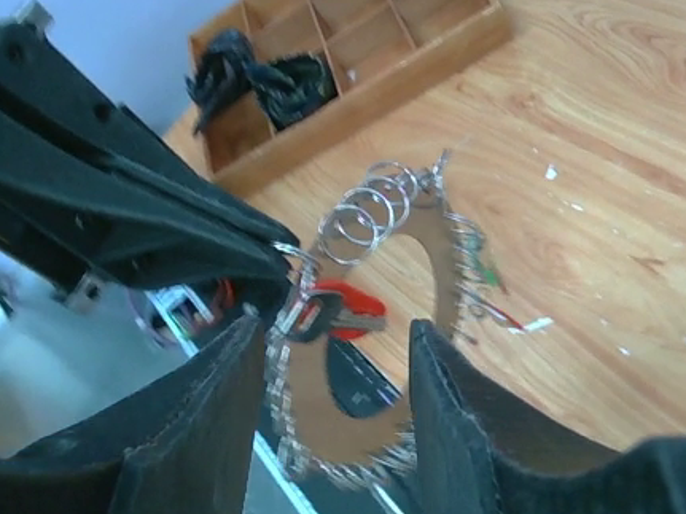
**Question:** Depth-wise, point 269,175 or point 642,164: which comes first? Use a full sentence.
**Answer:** Point 269,175 and point 642,164 differ in depth, and the closer of them is point 642,164.

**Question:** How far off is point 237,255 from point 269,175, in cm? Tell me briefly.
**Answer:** Straight-line distance, point 269,175 to point 237,255: 47.0 cm.

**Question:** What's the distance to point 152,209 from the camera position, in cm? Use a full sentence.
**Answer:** Point 152,209 has a depth from the camera of 21.1 cm.

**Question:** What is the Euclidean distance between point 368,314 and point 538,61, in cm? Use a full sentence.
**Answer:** A straight line from point 368,314 to point 538,61 would be 42.0 cm long.

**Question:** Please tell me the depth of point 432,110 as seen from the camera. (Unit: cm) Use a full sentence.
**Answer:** From where the picture was taken, point 432,110 is about 61.9 cm away.

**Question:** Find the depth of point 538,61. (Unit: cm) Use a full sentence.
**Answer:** The distance from the camera to point 538,61 is 57.8 cm.

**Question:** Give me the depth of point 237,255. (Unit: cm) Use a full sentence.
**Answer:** The range from the camera to point 237,255 is 22.0 cm.

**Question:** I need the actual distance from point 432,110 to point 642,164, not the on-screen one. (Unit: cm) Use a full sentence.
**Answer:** Between point 432,110 and point 642,164, the distance is 21.3 cm.

